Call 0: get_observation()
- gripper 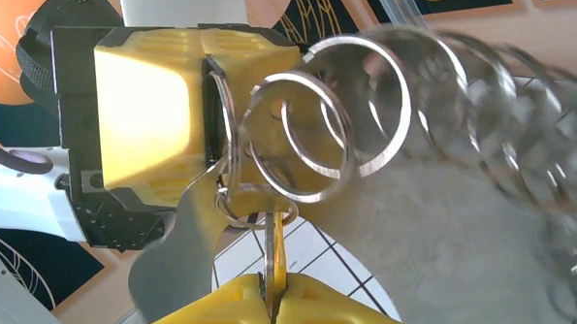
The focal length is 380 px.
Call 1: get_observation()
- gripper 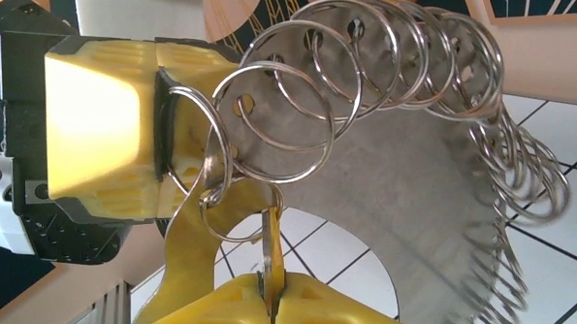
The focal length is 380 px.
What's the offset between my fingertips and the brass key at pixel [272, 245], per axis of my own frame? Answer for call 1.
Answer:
The hand-frame displacement from the fingertips to the brass key at pixel [272, 245] is 0.001 meters to the left, 0.016 meters up and 0.000 meters forward.
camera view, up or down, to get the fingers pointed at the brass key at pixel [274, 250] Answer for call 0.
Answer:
Aiming the end effector at the brass key at pixel [274, 250] requires, in the camera image, a move up.
